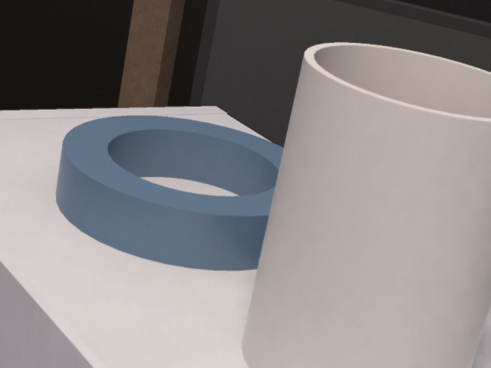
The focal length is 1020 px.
| closer: the point at column 25, row 276 or the point at column 344, row 351 | the point at column 344, row 351 |
| the point at column 283, row 52 z distance from camera | 0.728 m |
| the point at column 234, row 214 z distance from camera | 0.394 m |
| range the point at column 25, row 276 to the point at column 234, row 214 | 0.083 m |
| nearest to cam (the point at column 301, row 129|the point at column 128, row 316) | the point at column 301, row 129 |
